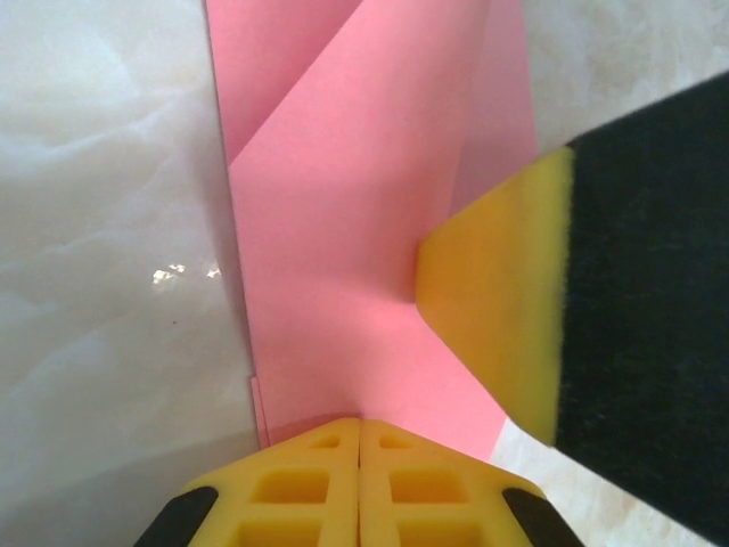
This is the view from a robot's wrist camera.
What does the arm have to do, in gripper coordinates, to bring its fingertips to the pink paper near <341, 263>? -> Left: 0.4 cm, then up: 3.4 cm, then forward: 1.5 cm.
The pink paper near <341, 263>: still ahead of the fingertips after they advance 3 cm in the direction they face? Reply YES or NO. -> NO.
